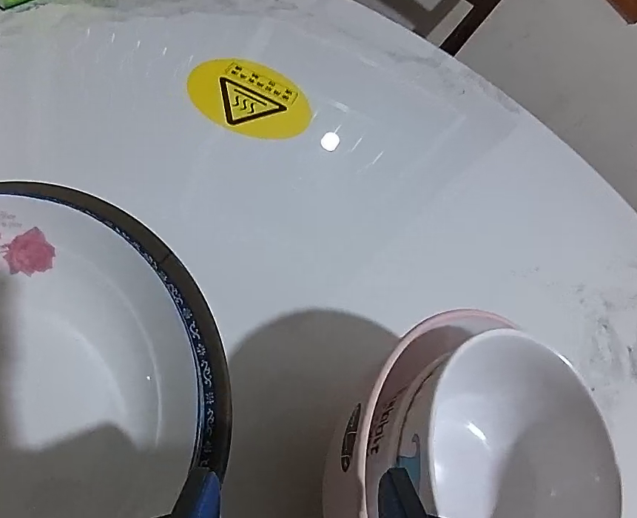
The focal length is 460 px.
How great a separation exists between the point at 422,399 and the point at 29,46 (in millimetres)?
354

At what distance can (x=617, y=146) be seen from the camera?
1249mm

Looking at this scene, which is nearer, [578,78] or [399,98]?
[399,98]

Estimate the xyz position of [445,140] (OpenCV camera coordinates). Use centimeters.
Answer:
(12.3, -12.1, 43.1)

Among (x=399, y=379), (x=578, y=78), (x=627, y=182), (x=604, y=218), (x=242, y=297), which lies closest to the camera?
(x=399, y=379)

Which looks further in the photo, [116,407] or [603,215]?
[603,215]

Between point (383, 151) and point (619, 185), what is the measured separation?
1.45 metres

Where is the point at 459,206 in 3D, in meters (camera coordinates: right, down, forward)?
(0.120, -0.048, 0.379)

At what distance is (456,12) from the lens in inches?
40.96

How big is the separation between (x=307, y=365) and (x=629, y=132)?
148.3cm

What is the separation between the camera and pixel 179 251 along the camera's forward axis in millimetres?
234

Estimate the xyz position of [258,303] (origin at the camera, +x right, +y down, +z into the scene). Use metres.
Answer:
(-0.032, 0.023, 0.240)

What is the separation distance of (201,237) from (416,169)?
20.7 cm

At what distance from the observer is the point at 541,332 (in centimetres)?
34.9

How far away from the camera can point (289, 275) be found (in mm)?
258

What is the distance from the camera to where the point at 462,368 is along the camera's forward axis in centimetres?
17.9

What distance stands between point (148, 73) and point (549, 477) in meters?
0.35

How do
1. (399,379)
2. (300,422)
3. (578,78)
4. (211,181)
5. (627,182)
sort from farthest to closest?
(627,182)
(578,78)
(211,181)
(300,422)
(399,379)

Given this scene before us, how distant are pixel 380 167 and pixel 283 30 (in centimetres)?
18.7

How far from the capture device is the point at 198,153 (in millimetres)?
278

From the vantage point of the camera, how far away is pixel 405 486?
99 millimetres

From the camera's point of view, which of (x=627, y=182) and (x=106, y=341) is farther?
(x=627, y=182)

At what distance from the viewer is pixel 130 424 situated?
0.16 m
